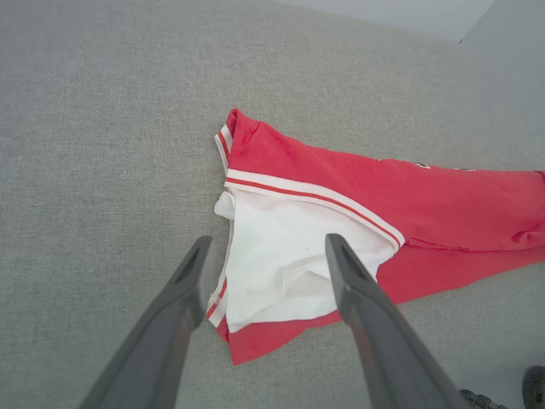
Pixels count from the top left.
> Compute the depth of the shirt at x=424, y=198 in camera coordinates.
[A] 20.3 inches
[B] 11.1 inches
B
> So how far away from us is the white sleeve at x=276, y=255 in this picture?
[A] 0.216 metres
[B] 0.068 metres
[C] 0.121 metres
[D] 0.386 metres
A
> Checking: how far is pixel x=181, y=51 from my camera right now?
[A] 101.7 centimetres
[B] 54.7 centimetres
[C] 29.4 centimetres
C
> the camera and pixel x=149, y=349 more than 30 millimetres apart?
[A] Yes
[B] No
A
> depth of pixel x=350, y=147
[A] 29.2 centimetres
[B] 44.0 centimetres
A
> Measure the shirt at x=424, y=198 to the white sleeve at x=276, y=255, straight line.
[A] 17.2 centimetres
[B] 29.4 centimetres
A
